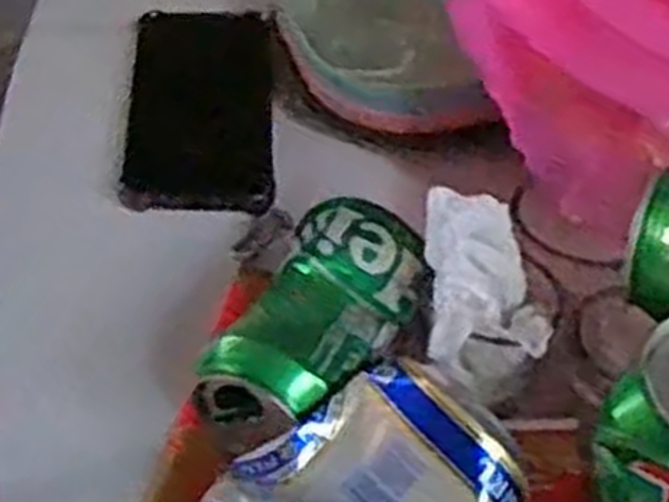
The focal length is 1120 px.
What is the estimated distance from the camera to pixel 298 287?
0.445 metres

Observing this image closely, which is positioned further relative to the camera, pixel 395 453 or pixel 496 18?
pixel 496 18

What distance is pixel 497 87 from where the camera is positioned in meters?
0.490

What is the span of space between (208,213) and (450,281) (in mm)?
153

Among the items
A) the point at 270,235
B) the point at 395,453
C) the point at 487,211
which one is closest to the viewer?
the point at 395,453

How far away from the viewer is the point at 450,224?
1.462ft

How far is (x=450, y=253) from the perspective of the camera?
44.7 cm

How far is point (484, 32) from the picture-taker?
1.597ft

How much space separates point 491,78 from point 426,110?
7.3cm

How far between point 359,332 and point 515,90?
129 millimetres

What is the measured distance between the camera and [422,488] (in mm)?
395

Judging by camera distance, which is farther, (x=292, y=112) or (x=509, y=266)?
(x=292, y=112)

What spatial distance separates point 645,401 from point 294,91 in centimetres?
28.3

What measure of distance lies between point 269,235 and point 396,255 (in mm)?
98

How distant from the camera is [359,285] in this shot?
457 millimetres

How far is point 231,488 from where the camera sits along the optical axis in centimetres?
40.4

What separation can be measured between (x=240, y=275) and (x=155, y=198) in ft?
0.206

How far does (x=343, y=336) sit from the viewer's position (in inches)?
17.23

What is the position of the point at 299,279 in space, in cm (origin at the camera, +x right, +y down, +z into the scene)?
(-1.4, 1.1, 44.6)

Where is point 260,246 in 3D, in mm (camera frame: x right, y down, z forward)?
(-36, -2, 544)

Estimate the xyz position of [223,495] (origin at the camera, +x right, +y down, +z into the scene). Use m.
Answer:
(-0.040, 0.086, 0.404)

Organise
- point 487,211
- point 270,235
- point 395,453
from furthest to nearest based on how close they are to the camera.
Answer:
point 270,235 > point 487,211 > point 395,453
